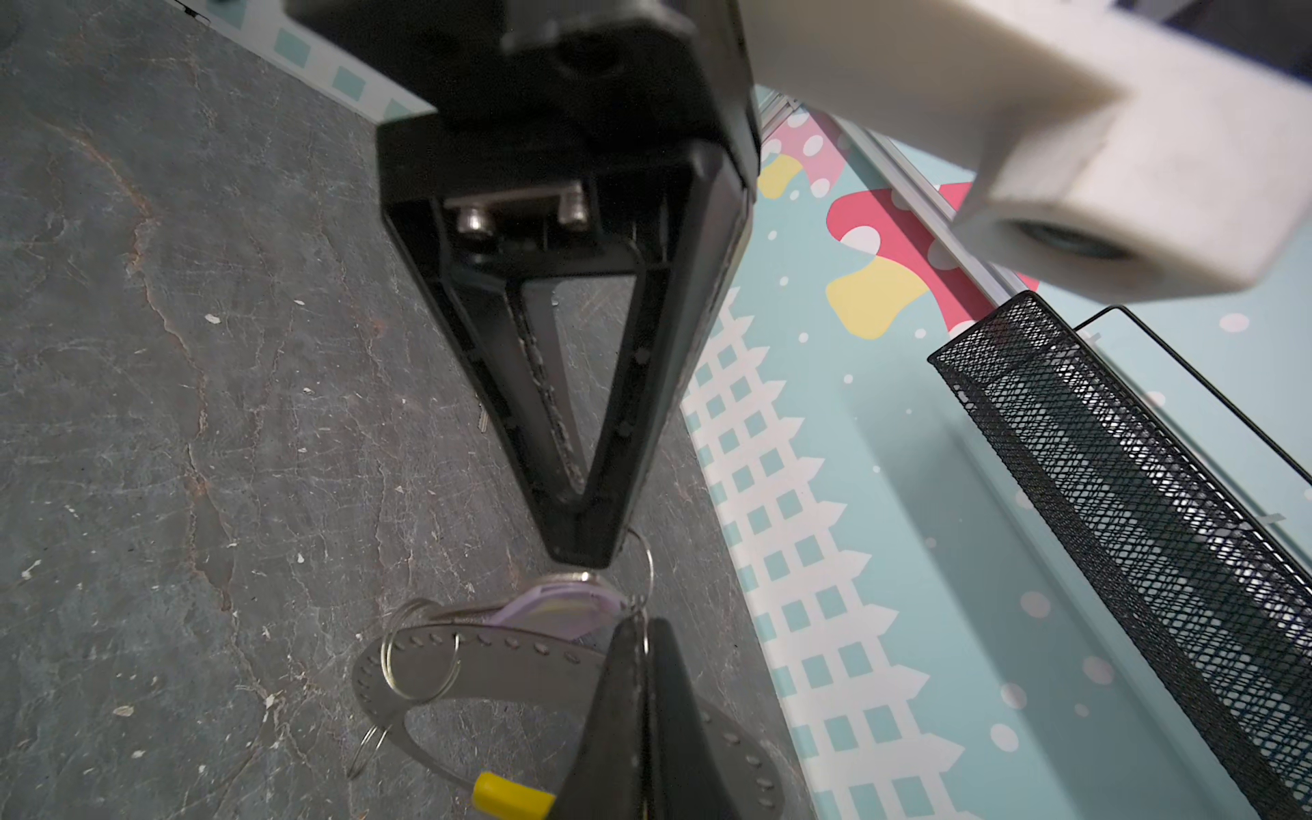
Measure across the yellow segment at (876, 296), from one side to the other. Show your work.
Actual size ≈ 8.0 cm
Edge pixels: (854, 273), (896, 316)
Size in pixels = √((896 - 854)² + (316 - 273)²) = 60 px
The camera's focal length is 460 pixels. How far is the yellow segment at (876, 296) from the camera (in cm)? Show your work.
Depth = focal length × actual size / size in pixels = 460 × 8.0 / 60 = 61.3 cm
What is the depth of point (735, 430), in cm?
70.6
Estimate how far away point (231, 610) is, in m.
0.252
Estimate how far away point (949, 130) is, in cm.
7.8
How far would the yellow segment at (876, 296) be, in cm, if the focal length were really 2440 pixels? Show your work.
Depth = focal length × actual size / size in pixels = 2440 × 8.0 / 60 = 325.3 cm
